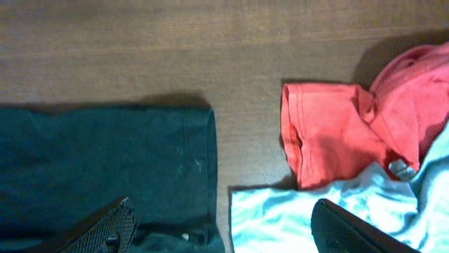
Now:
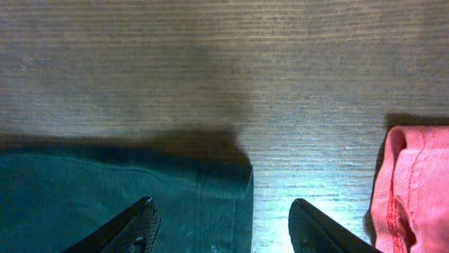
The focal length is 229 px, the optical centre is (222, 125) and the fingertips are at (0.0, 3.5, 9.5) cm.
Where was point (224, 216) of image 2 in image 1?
[200, 141]
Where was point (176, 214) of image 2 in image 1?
[174, 141]
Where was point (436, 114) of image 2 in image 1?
[305, 77]
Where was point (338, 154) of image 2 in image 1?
[258, 101]
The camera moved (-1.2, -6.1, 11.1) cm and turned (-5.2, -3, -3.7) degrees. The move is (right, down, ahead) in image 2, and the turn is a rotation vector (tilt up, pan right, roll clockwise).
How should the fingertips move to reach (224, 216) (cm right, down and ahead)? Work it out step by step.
Match in image 1: (200, 141)
Lens distortion: small
With the camera's turn undone = (200, 141) rotated by (5.2, 3, 3.7) degrees = (212, 119)
Parallax in y = 119 − 216 = -97 px
Pixels from centre = 119 − 125 = -6 px
Depth = (focal length × move down − pixels from centre × move ahead) / parallax = (229 × (-6.1) − (-6) × 11.1) / (-97) = (-1396.9 − (-66.6)) / (-97) = -1330.3 / (-97) = 13.7 cm
Right of the camera = (x − centre x) × depth / focal length = (224 − 222) × 13.7 / 229 = 0.1 cm
Down from the camera = (y − centre y) × depth / focal length = (216 − 125) × 13.7 / 229 = 5.4 cm
From the fingertips = (right, down, depth) − fingertips = (0.1, 5.4, 13.7) − (0.0, 3.5, 9.5) = (0.1, 1.9, 4.2) cm
Between the fingers? no
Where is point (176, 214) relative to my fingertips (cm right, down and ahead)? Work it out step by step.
Match in image 1: (174, 141)
Lens distortion: small
With the camera's turn undone = (174, 141) rotated by (5.2, 3, 3.7) degrees = (186, 117)
Parallax in y = 117 − 214 = -97 px
Pixels from centre = 117 − 125 = -8 px
Depth = (focal length × move down − pixels from centre × move ahead) / parallax = (229 × (-6.1) − (-8) × 11.1) / (-97) = (-1396.9 − (-88.8)) / (-97) = -1308.1 / (-97) = 13.5 cm
Right of the camera = (x − centre x) × depth / focal length = (176 − 222) × 13.5 / 229 = -2.7 cm
Down from the camera = (y − centre y) × depth / focal length = (214 − 125) × 13.5 / 229 = 5.2 cm
From the fingertips = (right, down, depth) − fingertips = (-2.7, 5.2, 13.5) − (0.0, 3.5, 9.5) = (-2.7, 1.7, 4.0) cm
Between the fingers? no
